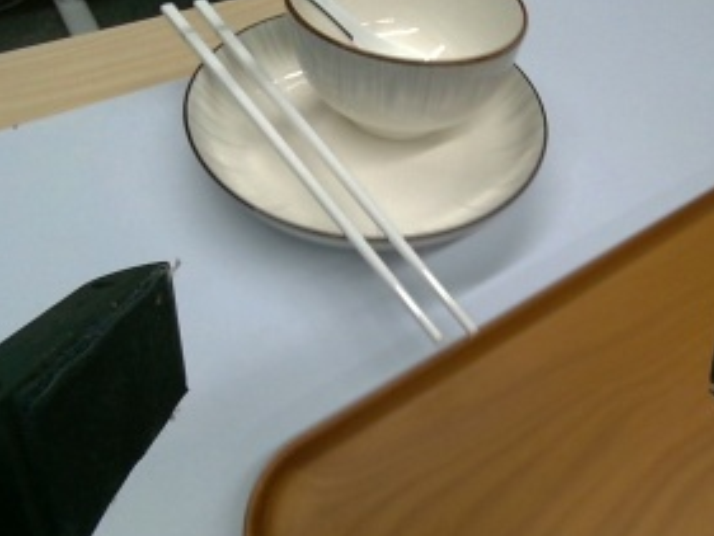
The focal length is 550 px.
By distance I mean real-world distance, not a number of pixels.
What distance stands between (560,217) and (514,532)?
0.160 m

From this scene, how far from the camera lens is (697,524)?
7.48 inches

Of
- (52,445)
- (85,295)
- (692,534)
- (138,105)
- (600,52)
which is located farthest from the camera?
(600,52)

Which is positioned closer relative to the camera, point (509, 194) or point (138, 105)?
point (509, 194)

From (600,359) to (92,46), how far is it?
0.370 m

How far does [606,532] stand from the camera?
188mm

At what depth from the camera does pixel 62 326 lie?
76 millimetres

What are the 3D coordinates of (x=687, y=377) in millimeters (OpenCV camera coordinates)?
(143, 47, 225)

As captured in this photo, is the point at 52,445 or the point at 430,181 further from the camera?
the point at 430,181

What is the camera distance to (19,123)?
338mm

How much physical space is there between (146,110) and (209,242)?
0.345 feet

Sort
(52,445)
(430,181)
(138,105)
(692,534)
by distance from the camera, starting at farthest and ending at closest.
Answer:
1. (138,105)
2. (430,181)
3. (692,534)
4. (52,445)

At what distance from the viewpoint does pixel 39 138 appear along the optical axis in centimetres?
30.1

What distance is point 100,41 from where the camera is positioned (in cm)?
38.9

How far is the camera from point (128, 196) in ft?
0.914

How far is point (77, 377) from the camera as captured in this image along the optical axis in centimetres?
7.0

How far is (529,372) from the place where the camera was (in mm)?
225

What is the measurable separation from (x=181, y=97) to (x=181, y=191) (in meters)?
0.075

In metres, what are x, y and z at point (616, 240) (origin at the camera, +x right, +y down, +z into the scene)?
(0.134, -0.015, 0.274)

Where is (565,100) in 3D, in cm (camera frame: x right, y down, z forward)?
(13.1, -10.6, 33.8)

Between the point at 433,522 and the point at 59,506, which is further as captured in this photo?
the point at 433,522

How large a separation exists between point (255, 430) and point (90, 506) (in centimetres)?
14.2

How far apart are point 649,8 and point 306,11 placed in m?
0.303
